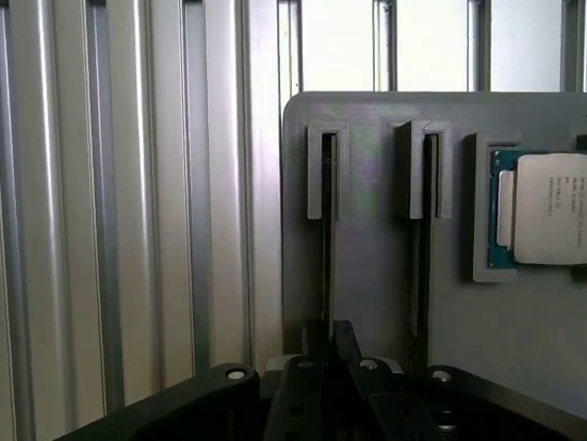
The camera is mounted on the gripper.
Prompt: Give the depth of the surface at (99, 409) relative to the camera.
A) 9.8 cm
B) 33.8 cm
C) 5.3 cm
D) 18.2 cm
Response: D

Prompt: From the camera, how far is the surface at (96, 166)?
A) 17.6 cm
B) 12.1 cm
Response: A

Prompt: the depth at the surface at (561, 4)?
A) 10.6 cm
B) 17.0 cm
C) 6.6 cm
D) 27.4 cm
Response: B

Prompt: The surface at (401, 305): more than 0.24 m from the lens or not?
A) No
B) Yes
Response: A

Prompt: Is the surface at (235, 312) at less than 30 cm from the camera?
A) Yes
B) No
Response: A

